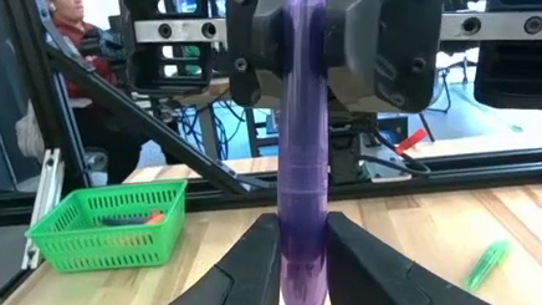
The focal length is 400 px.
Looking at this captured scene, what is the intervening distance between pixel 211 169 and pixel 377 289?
0.464 metres

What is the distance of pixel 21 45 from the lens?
47.9 cm

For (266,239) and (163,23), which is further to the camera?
(163,23)

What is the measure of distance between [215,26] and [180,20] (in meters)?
0.017

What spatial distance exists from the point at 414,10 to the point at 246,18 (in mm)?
59

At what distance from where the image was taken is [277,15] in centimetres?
9.5

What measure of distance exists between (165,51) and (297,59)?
110mm

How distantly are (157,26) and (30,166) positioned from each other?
132.05 inches

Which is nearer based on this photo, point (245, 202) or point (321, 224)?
point (321, 224)

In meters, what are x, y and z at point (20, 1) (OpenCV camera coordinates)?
(-0.288, -0.173, 0.467)

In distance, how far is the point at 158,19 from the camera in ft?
0.600

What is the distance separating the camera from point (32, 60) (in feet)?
1.588

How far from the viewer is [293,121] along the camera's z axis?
9.6 cm

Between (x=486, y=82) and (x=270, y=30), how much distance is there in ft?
0.371

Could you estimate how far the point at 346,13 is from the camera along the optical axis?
9.4 cm

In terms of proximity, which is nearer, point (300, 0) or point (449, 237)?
point (300, 0)

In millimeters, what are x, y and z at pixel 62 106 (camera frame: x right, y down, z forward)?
(-260, -57, 506)

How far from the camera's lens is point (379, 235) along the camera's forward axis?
1.414 ft

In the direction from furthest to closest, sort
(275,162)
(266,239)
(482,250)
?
(275,162) > (482,250) > (266,239)

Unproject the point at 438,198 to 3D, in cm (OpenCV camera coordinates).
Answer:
(20.3, 5.6, 49.1)

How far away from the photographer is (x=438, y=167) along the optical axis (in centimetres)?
54.5

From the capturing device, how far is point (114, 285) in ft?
1.336

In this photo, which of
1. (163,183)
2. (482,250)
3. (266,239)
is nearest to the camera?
(266,239)
